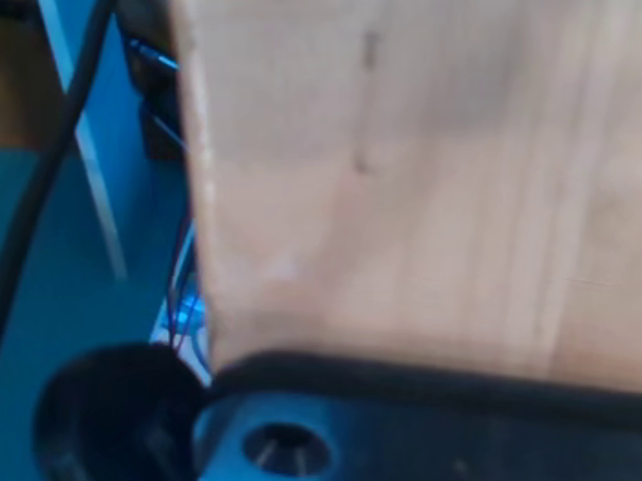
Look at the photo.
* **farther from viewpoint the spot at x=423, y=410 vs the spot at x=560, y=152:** the spot at x=423, y=410
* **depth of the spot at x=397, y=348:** 14.3 cm
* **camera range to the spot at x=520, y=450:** 14.5 cm
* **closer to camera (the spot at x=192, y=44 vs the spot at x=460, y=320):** the spot at x=192, y=44
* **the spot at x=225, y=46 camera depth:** 11.5 cm
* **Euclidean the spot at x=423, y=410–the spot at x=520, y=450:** 1.4 cm
